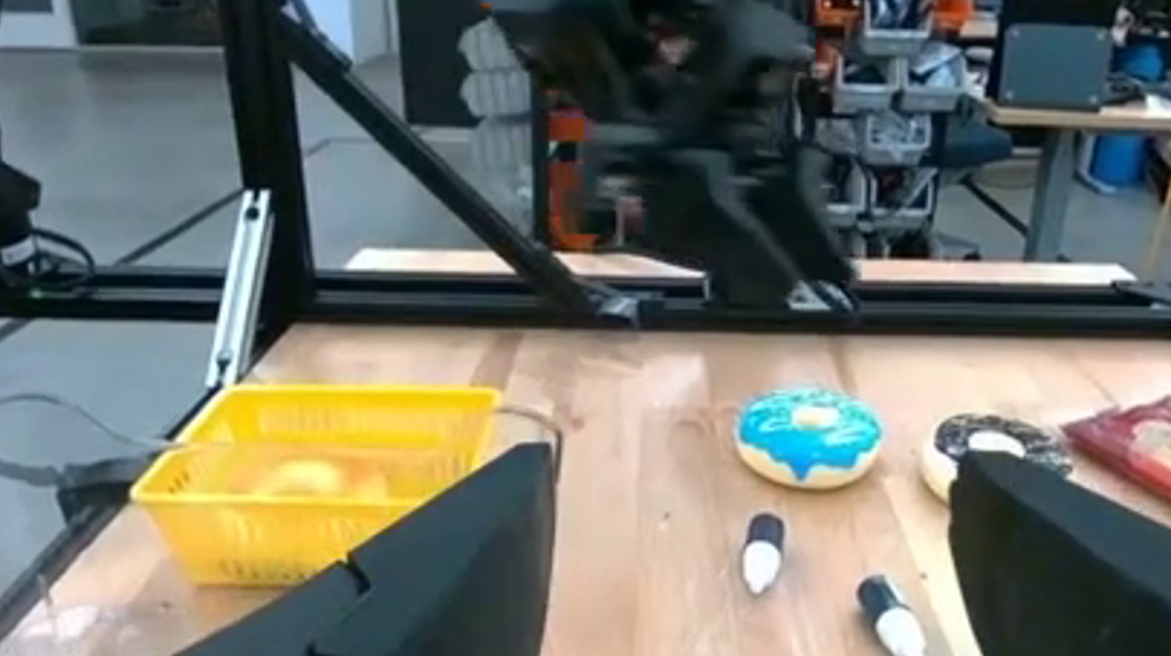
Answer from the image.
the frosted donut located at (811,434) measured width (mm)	80
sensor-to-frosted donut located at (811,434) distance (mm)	529
